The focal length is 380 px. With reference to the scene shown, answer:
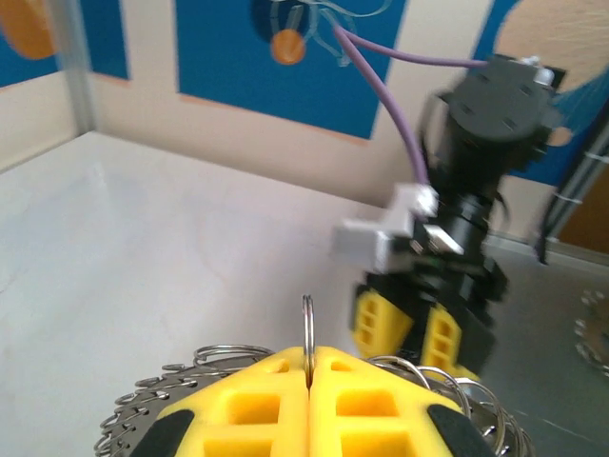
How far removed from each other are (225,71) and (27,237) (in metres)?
0.45

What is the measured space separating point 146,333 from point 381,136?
1.731ft

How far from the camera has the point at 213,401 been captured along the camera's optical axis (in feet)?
0.22

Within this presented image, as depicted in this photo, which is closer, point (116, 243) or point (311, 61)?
point (116, 243)

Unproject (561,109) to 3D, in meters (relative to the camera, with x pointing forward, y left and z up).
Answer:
(0.616, -0.427, 0.196)

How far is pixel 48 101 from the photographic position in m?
0.78

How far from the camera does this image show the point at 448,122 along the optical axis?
0.24m

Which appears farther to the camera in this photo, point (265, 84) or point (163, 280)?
point (265, 84)

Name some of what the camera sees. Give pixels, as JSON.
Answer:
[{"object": "keyring", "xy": [307, 324]}]

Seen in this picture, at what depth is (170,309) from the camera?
494 millimetres

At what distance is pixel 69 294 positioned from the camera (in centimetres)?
48.9

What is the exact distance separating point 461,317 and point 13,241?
0.62 m

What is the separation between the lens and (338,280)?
586mm

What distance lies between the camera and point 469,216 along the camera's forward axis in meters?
0.28

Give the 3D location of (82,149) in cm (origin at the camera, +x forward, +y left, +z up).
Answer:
(78.8, 47.3, 16.6)

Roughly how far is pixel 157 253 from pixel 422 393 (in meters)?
0.56

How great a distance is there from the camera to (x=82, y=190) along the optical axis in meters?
0.67

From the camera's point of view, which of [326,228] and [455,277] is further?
[326,228]
